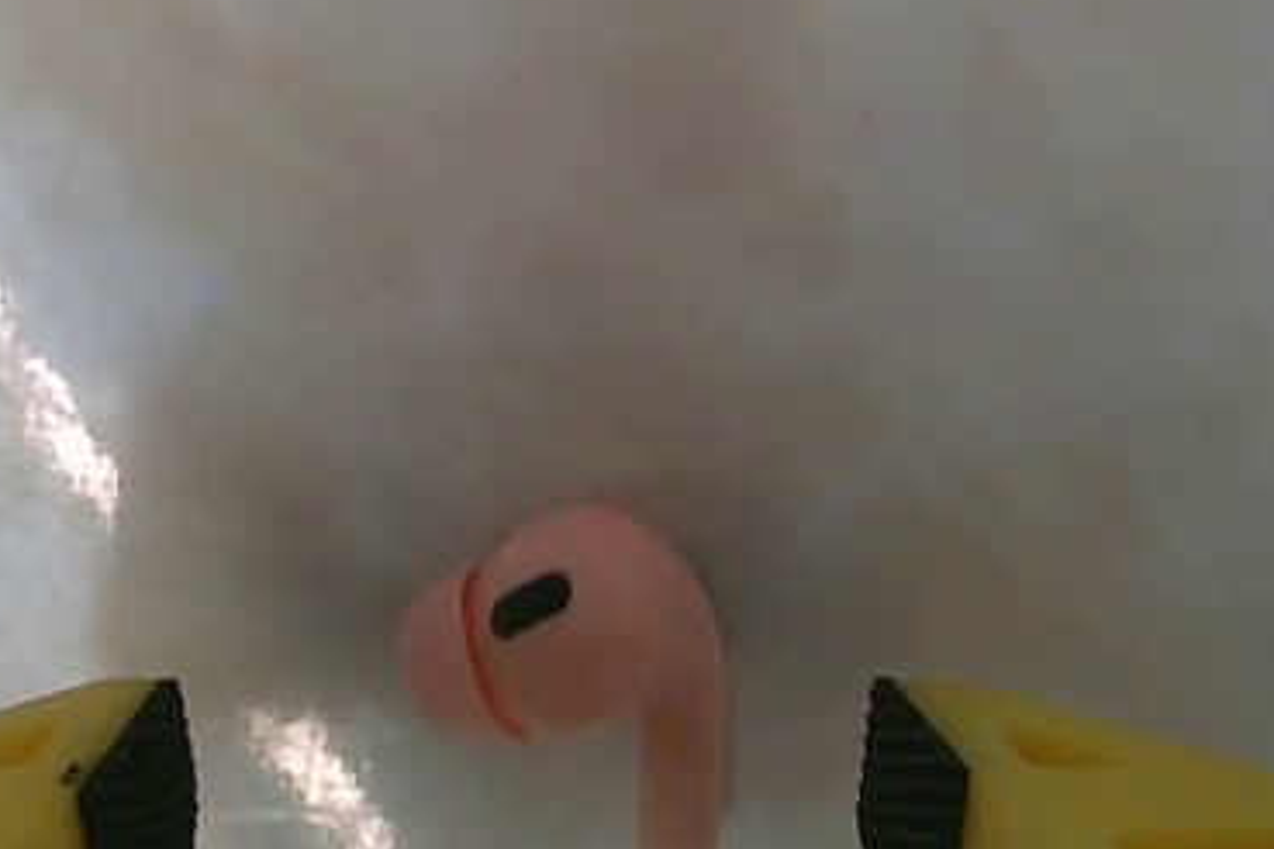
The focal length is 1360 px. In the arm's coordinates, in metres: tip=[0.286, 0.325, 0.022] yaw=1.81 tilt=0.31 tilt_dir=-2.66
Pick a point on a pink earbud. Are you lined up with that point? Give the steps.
Pink earbud: pixel (585, 626)
Where the gripper would land: (532, 742)
Error right in the image ≈ 0.004 m
Error up in the image ≈ 0.007 m
Image right, in the arm's axes = (cos(yaw), sin(yaw)) = (cos(1.81), sin(1.81)) = (-0.237, 0.972)
Image up, in the arm's axes = (-sin(yaw), cos(yaw)) = (-0.972, -0.237)
Move = error right · image right + error up · image up = 0.004 · (-0.237, 0.972) + 0.007 · (-0.972, -0.237) = (-0.008, 0.002) m
Goal = tip + move = (0.286, 0.325) + (-0.008, 0.002) = (0.278, 0.327) m
Distance to move = √((-0.008)² + 0.002²) = 0.008 m
Lined up (within 0.02 m)? 0.008 < 0.02, so yes
